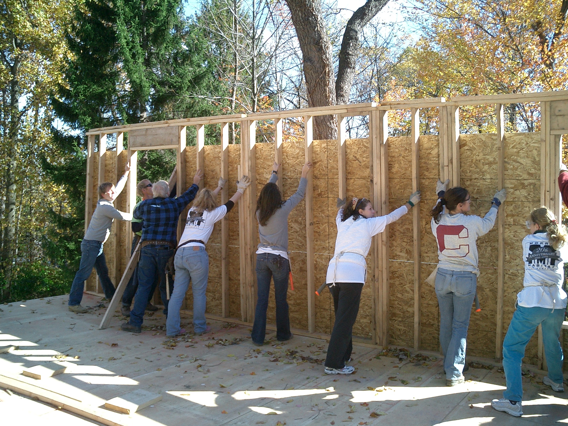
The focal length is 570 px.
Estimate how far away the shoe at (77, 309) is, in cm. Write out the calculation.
Edge pixels: (68, 308), (88, 309)
Real size across the line of sight ≈ 25.3 cm
Apparent size = √((88 - 68)² + (309 - 308)²) = 20 px
Distance = focal length × real size / apparent size = 570 × 25.3 / 20 = 721.0 cm
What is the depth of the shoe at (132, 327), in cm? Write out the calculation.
Edge pixels: (121, 325), (141, 330)
Real size across the line of sight ≈ 23.2 cm
Apparent size = √((141 - 121)² + (330 - 325)²) = 21 px
Distance = focal length × real size / apparent size = 570 × 23.2 / 21 = 629.7 cm
